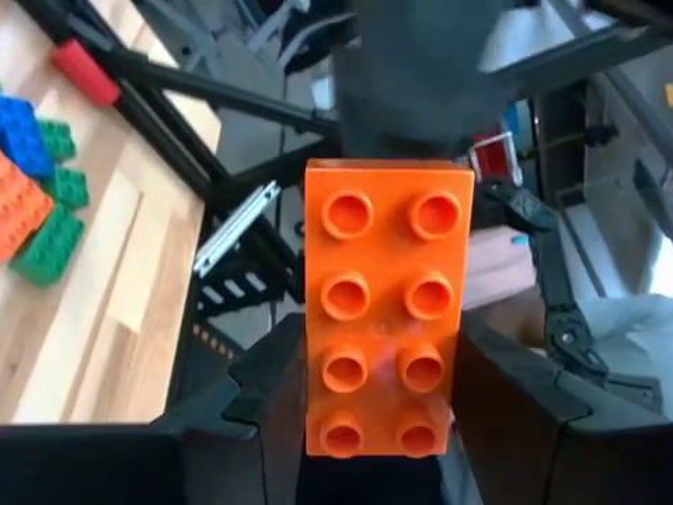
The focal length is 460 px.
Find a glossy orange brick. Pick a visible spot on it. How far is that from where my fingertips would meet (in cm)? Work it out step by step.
Where the fingertips would meet: pixel (374, 336), depth ~ 11.0 cm
Glossy orange brick: pixel (389, 305), depth ~ 9.7 cm
Ahead = object depth - fingertip depth = 9.7 - 11.0 = -1.3 cm
Right of the fingertips ~ 0.2 cm
Down from the fingertips ~ -0.9 cm
Distance = sqrt(ahead**2 + right**2 + down**2) = sqrt((-1.3)**2 + 0.2**2 + (-0.9)**2) = 1.6 cm
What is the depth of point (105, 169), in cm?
46.5
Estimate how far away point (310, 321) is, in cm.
9.9
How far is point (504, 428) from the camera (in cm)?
7.3
